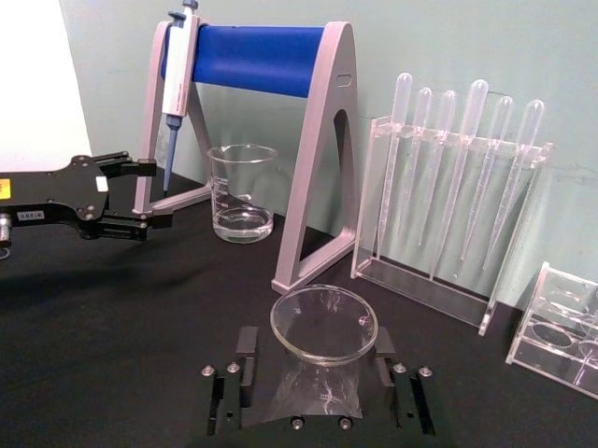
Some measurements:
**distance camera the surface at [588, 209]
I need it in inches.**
The camera is 13.3 inches from the surface at [588, 209].

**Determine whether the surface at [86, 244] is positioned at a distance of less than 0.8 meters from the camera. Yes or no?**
Yes.

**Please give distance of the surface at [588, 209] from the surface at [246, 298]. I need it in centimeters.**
It comes to 34.2 centimeters.

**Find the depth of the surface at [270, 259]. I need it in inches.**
About 18.5 inches from the camera.

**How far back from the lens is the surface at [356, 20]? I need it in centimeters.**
It's roughly 41.9 centimeters from the lens.

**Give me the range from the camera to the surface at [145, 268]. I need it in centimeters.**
About 43.7 centimeters.

